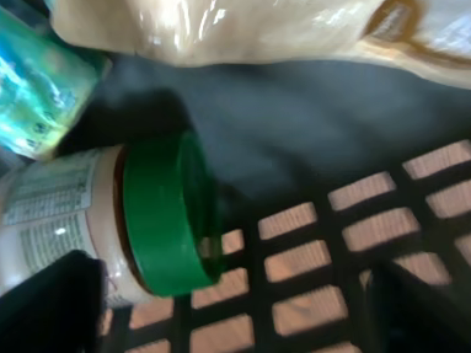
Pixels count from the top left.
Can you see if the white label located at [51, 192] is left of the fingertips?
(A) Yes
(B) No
(A) Yes
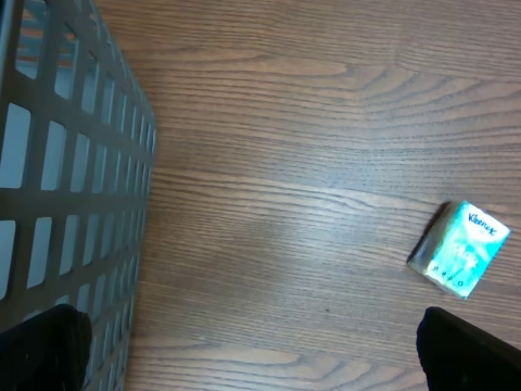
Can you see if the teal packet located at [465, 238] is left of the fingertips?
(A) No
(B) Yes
(A) No
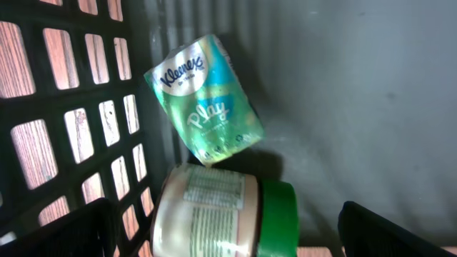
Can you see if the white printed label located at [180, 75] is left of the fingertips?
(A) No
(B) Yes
(B) Yes
